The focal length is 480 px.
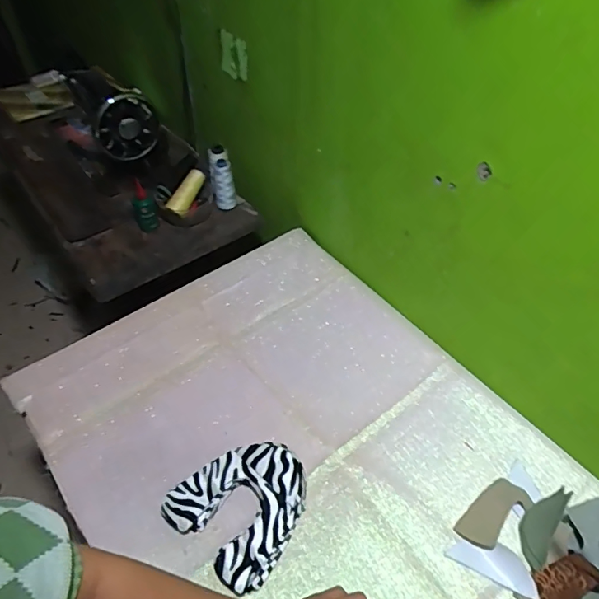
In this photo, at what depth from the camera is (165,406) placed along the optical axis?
0.76 meters

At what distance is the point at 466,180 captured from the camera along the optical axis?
62.7 centimetres

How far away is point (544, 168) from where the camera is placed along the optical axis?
555 millimetres

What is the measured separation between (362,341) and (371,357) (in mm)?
36

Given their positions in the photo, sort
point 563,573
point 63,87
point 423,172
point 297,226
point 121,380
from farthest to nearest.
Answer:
point 63,87
point 297,226
point 121,380
point 423,172
point 563,573

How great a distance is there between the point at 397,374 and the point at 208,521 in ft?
1.21

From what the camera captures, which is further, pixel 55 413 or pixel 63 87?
pixel 63 87

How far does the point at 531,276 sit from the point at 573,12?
306mm

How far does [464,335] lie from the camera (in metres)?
0.73

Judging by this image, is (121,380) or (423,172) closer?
(423,172)

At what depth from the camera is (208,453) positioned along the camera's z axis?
709mm

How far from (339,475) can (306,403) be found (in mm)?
127

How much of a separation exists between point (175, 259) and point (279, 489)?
20.39 inches

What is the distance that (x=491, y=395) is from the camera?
0.78m

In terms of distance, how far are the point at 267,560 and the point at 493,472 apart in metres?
0.35

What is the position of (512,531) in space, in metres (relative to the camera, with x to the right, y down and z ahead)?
(0.286, 0.312, 0.640)

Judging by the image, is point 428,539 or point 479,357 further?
point 479,357

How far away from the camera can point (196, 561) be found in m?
0.62

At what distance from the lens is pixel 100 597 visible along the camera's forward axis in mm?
372

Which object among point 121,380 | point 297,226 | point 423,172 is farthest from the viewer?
point 297,226

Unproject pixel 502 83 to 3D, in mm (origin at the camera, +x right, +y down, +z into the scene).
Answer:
(228, -243, 536)

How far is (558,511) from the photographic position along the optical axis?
0.63 meters

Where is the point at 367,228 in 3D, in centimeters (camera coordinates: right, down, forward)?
(12.8, -13.3, 89.4)
